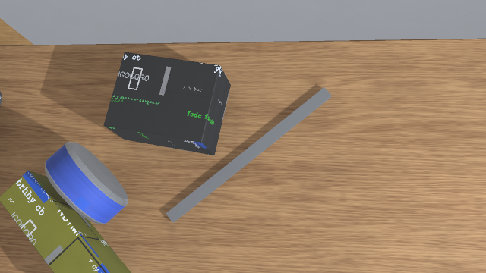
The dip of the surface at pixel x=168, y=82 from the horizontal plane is 0 degrees.
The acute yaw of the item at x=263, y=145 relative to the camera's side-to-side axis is 38 degrees.
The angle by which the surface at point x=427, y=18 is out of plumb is 0 degrees.
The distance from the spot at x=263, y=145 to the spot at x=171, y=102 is 4 in.
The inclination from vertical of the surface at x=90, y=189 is 56 degrees.
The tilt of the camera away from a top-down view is 18 degrees.
